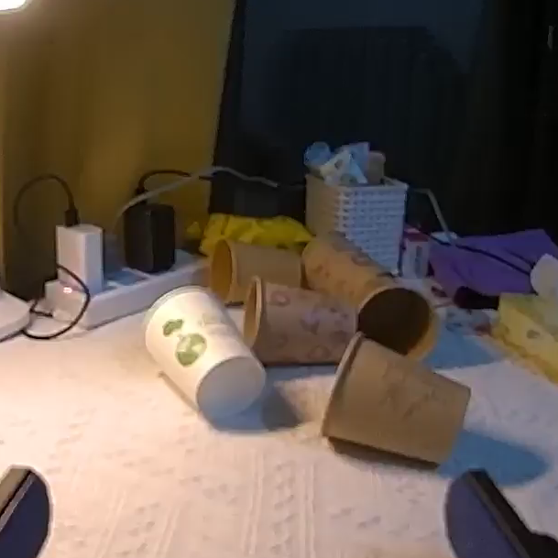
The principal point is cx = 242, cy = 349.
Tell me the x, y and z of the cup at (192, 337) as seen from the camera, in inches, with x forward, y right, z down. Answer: (15.0, -1.4, 0.2)
